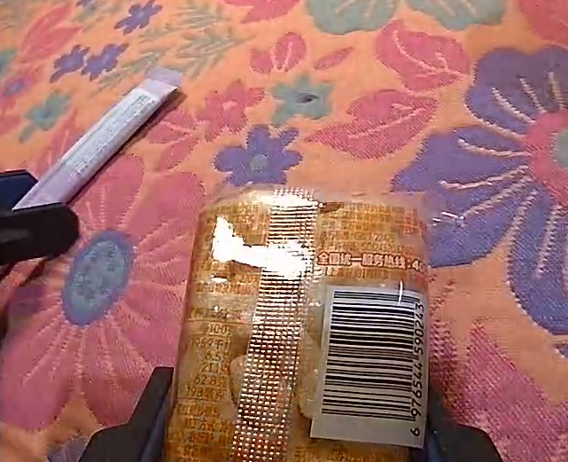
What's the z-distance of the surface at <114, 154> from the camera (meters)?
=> 0.215
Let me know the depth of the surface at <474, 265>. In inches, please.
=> 5.4
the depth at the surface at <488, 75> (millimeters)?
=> 177
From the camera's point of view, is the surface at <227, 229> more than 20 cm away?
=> nope
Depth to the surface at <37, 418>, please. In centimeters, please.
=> 14.9
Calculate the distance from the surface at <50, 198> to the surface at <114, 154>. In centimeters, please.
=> 3.2
